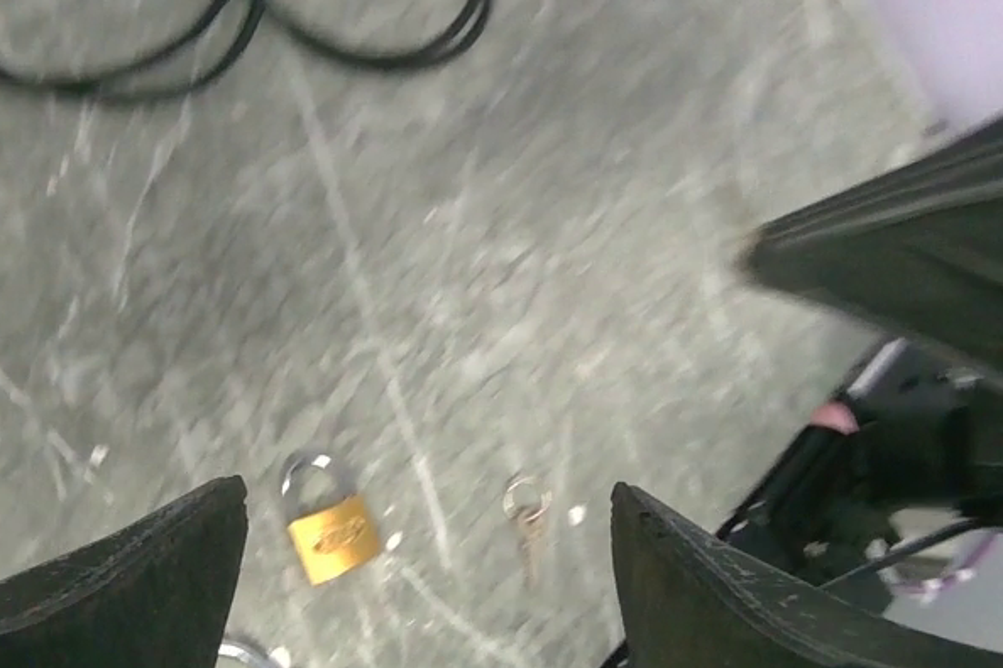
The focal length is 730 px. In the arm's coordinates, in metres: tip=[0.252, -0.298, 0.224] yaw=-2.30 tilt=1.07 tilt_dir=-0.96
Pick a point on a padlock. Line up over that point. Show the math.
Padlock: pixel (335, 533)
Where the gripper would land: (272, 500)
Gap right in the picture ~ 0.029 m
Gap up in the picture ~ -0.014 m
Picture right, in the arm's axes = (cos(yaw), sin(yaw)) = (cos(-2.30), sin(-2.30)) = (-0.666, -0.746)
Picture up, in the arm's axes = (-sin(yaw), cos(yaw)) = (0.746, -0.666)
Move = gap right * picture right + gap up * picture up = 0.029 * (-0.666, -0.746) + (-0.014) * (0.746, -0.666) = (-0.030, -0.012) m
New position = tip + move = (0.252, -0.298) + (-0.030, -0.012) = (0.222, -0.310) m
Distance to move = sqrt((-0.030)**2 + (-0.012)**2) = 0.032 m
Lined up already (within 0.02 m)? 0.032 >= 0.02, so no
